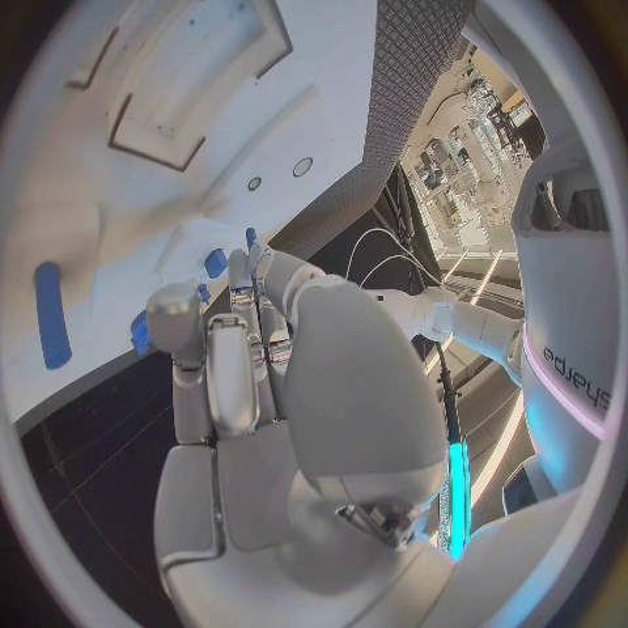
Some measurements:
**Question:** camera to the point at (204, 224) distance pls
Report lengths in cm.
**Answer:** 12.9

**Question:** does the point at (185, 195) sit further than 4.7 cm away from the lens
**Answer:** Yes

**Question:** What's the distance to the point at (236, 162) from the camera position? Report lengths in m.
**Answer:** 0.098

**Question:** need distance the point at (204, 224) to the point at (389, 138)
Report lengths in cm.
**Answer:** 25.6

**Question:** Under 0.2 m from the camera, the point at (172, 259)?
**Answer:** Yes

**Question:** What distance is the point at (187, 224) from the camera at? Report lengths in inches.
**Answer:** 4.5

